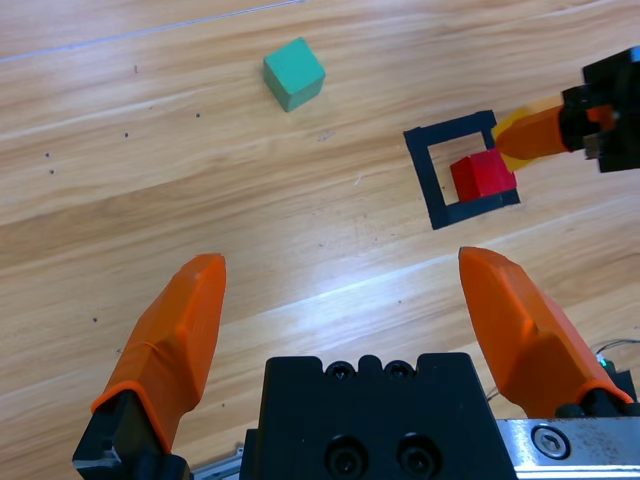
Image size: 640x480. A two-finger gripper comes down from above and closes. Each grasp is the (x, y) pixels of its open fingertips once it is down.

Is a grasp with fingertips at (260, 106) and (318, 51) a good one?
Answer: Yes

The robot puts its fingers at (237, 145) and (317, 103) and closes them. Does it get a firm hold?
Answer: No

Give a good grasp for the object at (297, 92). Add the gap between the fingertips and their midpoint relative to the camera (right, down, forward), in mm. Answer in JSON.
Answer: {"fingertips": [[246, 77], [337, 82]], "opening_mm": 86, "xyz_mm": [-25, -154, 370]}

